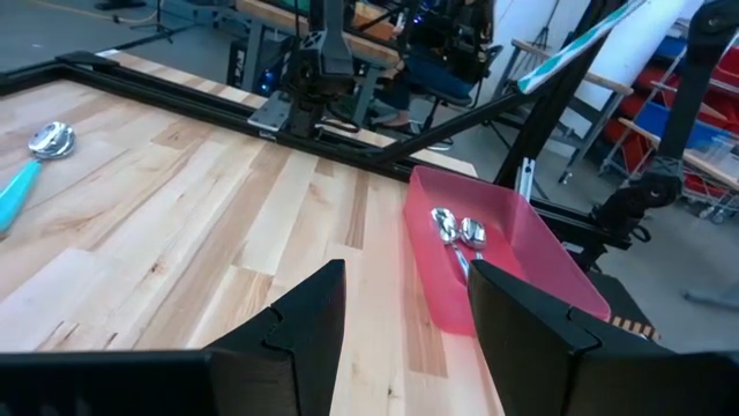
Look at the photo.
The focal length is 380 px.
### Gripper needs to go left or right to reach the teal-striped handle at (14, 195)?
Confirmed: left.

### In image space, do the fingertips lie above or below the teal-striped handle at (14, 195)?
In the frame, the fingertips are below the teal-striped handle at (14, 195).

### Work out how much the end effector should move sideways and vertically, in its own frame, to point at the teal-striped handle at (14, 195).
Go 33.5 cm to the left and 4.5 cm down.

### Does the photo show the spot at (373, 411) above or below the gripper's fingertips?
In the photo, the spot at (373, 411) is below the gripper's fingertips.

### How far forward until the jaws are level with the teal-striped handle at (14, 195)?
I'd say 22.1 cm.

